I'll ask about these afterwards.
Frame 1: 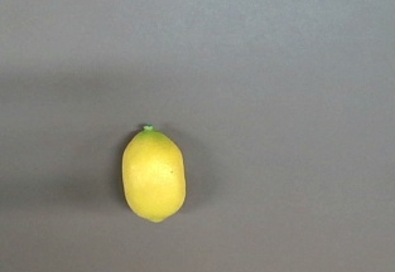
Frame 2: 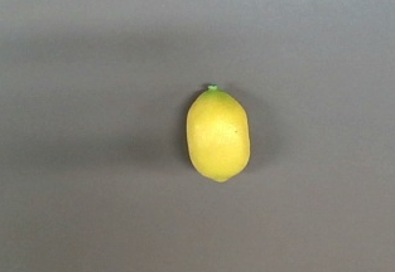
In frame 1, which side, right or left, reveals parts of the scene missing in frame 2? right
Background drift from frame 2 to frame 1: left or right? left
